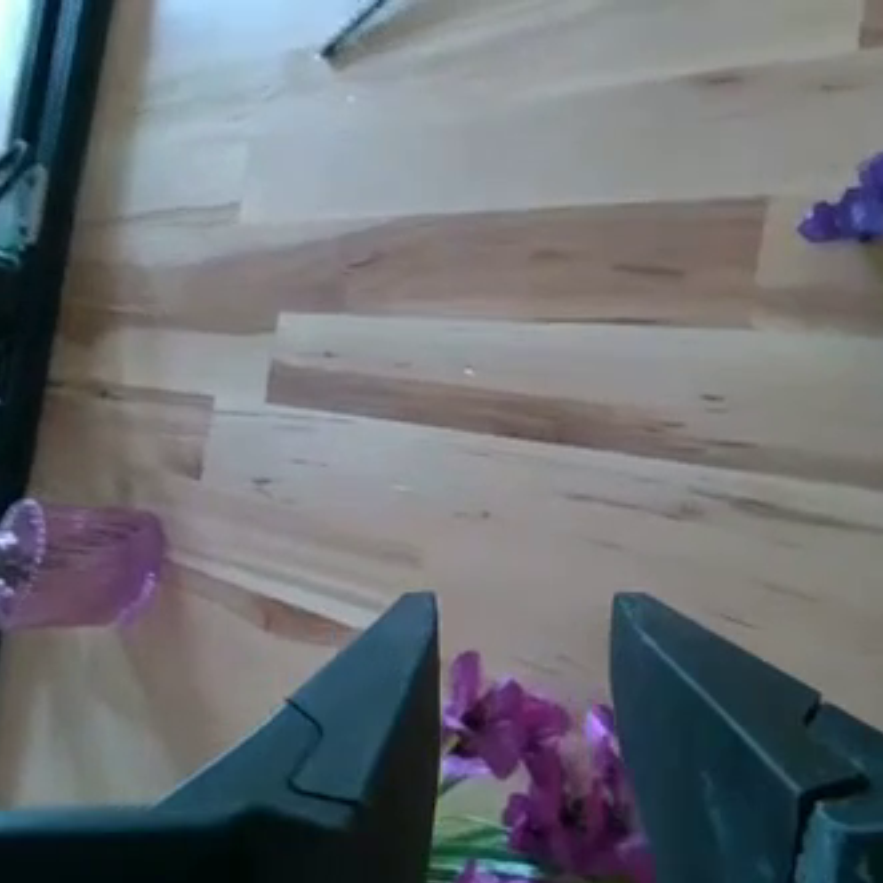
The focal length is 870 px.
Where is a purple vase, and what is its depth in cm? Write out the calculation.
Pixel: (76, 564)
Edges: (63, 624), (73, 507)
Size in pixels = √((73 − 63)² + (624 − 507)²) = 117 px
Actual size ≈ 5.8 cm
Depth = focal length × actual size ÷ size in pixels = 870 × 5.8 ÷ 117 = 43.1 cm
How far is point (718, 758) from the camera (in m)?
0.072
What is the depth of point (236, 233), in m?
0.447
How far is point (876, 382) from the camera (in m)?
0.249
